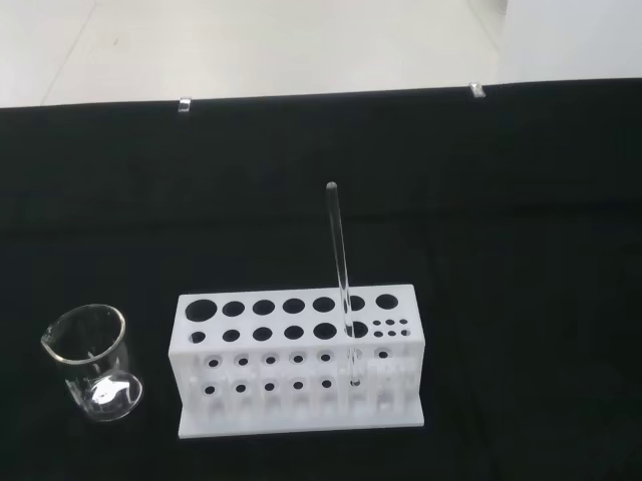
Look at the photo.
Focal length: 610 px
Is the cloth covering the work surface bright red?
No, it is black.
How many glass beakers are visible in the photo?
There is one glass beaker.
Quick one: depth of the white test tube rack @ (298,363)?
Approximately 56.1 cm
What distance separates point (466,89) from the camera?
Approximately 105.3 cm
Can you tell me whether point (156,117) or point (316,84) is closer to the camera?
Point (156,117)
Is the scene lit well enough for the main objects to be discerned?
Yes, it is adequately lit.
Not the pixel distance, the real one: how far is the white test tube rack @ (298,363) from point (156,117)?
Approximately 59.5 cm
